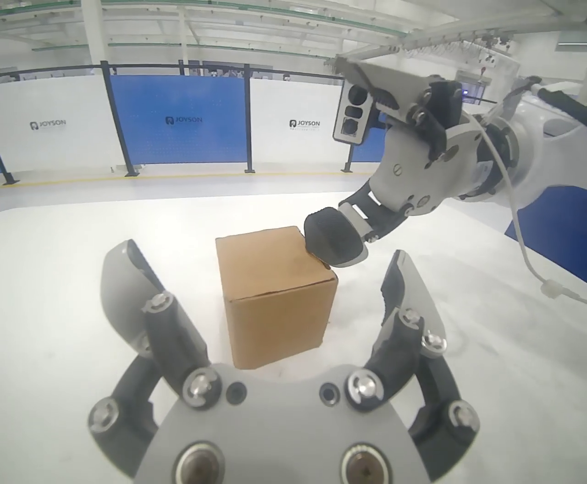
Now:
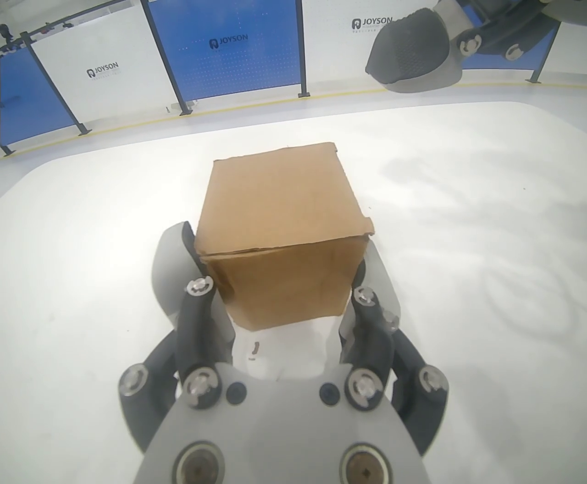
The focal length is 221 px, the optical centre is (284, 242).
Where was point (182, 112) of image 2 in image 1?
[128, 174]
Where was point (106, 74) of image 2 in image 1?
[51, 129]
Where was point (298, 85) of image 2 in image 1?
[244, 163]
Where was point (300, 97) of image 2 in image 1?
[246, 172]
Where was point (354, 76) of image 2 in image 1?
[291, 161]
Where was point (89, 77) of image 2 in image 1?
[31, 129]
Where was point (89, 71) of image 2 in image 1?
[32, 124]
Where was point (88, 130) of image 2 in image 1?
[15, 180]
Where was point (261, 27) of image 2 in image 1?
[214, 114]
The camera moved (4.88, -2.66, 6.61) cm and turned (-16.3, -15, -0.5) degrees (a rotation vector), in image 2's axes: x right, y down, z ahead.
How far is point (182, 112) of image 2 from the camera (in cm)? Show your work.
Match in image 1: (128, 174)
Lens distortion: too large to triangulate
Estimated depth: about 280.7 cm
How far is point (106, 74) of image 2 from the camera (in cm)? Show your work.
Match in image 1: (51, 129)
Lens distortion: too large to triangulate
Estimated depth: about 240.9 cm
